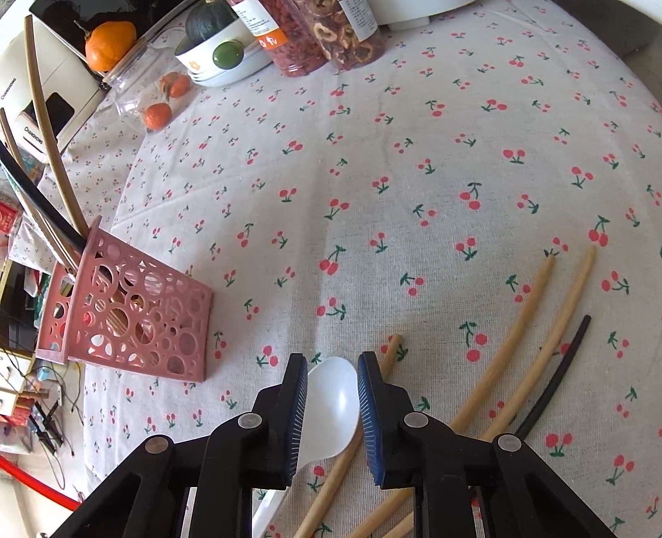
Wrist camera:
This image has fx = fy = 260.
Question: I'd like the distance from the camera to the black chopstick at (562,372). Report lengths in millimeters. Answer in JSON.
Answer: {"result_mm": 103}

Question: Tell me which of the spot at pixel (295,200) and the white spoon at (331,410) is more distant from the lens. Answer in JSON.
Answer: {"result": "spot at pixel (295,200)"}

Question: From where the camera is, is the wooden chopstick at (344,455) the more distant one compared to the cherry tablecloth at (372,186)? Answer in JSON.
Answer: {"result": false}

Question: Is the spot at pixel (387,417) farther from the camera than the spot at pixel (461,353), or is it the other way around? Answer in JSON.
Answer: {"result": "spot at pixel (461,353)"}

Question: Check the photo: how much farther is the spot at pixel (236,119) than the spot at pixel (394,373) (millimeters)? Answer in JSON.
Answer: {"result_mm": 133}

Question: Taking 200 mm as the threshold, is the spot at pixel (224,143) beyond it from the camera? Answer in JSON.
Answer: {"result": true}

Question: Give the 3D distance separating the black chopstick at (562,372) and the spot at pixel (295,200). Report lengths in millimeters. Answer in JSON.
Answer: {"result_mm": 187}

